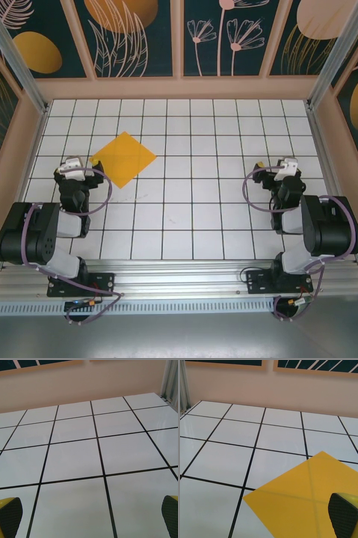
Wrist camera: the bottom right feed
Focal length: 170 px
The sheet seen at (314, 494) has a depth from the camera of 9.5 inches.
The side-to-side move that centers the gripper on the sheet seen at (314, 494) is 3.8 inches to the right.
